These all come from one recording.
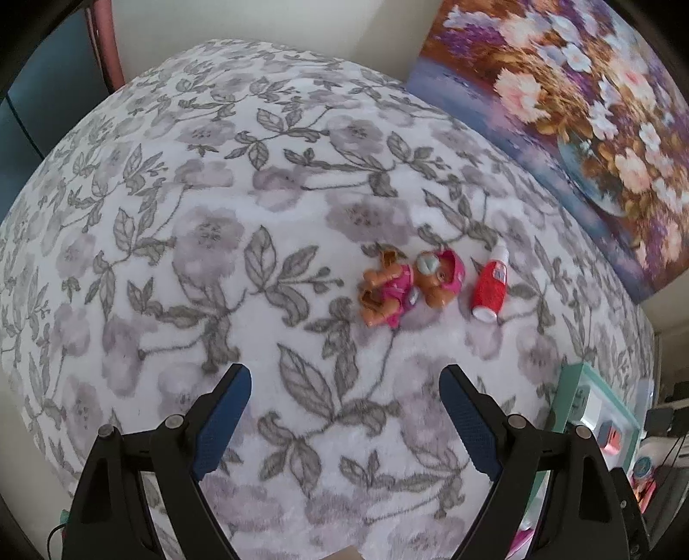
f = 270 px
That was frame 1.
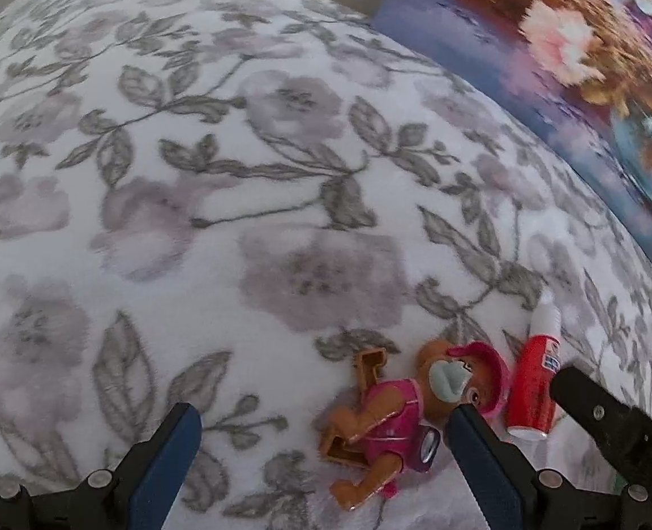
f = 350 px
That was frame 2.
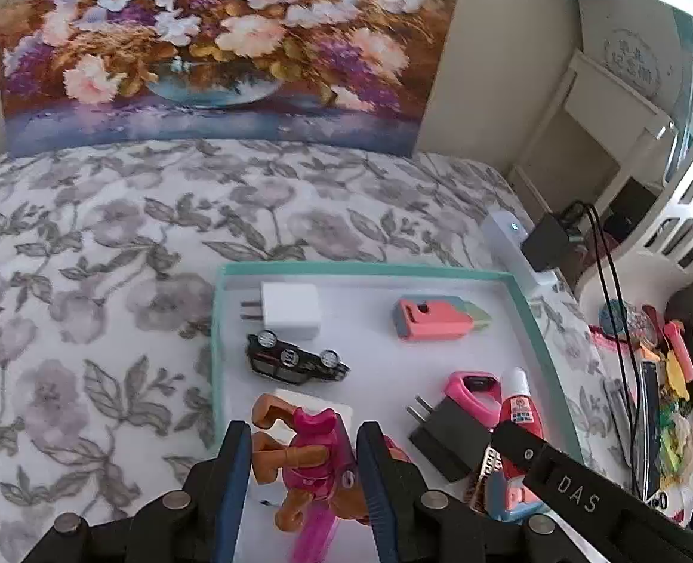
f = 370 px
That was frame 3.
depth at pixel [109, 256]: 28.3 cm
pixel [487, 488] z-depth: 21.7 cm
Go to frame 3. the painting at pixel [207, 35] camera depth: 34.2 cm
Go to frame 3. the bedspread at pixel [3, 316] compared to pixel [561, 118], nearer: the bedspread at pixel [3, 316]
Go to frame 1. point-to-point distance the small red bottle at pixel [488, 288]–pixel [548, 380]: 12.5 cm
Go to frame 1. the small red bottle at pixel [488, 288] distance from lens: 19.4 cm
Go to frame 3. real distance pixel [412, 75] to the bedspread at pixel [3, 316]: 53.3 cm
